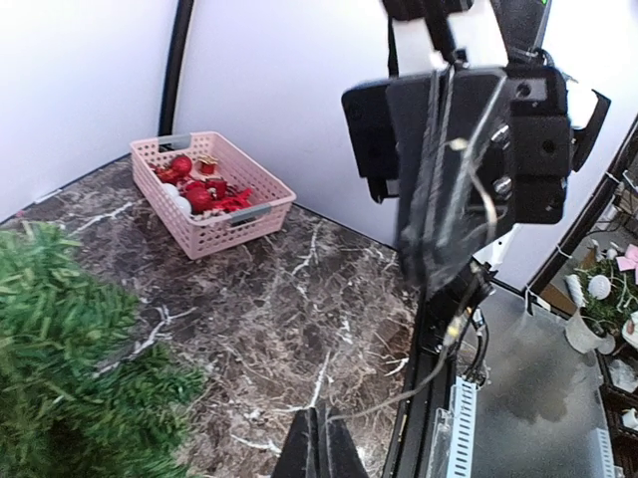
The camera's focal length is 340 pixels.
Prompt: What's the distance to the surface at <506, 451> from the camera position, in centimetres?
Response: Looks like 37.9cm.

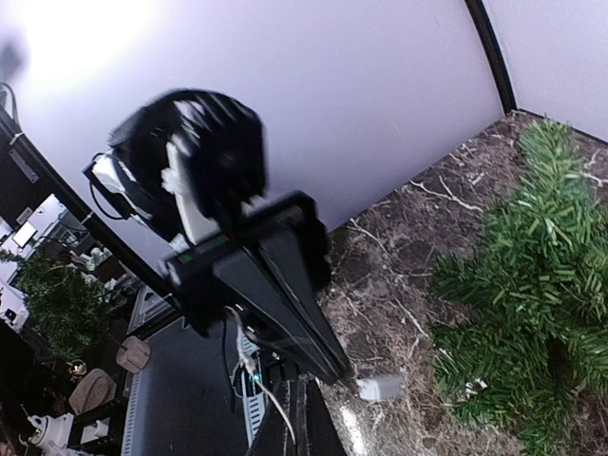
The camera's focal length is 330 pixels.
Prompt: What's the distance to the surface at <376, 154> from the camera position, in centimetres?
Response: Looks like 71.0cm.

